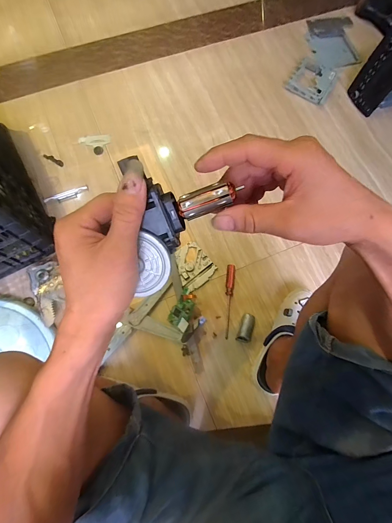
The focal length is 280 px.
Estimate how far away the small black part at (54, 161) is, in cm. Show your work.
Endpoints: (43, 154), (63, 166)
Actual span ≈ 7.2 cm
Span in pixels = sqrt((63 - 43)^2 + (166 - 154)^2) = 23 px
Depth = focal length * actual span / span in pixels = 280 * 7.2 / 23 = 87.7 cm
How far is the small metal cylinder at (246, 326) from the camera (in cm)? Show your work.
Endpoints: (250, 313), (242, 342)
Actual span ≈ 7.8 cm
Span in pixels = sqrt((250 - 242)^2 + (342 - 313)^2) = 30 px
Depth = focal length * actual span / span in pixels = 280 * 7.8 / 30 = 72.8 cm
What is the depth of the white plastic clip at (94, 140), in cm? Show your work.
Endpoints: (78, 142), (110, 140)
Actual span ≈ 10.2 cm
Span in pixels = sqrt((110 - 78)^2 + (142 - 140)^2) = 32 px
Depth = focal length * actual span / span in pixels = 280 * 10.2 / 32 = 89.2 cm
